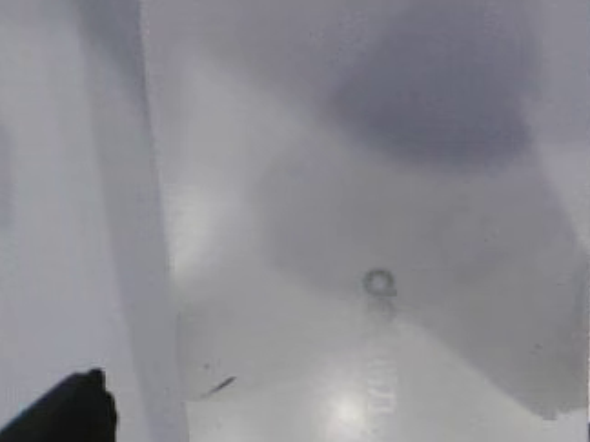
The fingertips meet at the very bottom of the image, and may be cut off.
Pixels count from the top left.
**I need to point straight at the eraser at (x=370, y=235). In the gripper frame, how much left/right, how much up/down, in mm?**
It's 1 millimeter right and 21 millimeters up in the gripper's frame.

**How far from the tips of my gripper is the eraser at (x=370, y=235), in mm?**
It measures 26 millimeters.

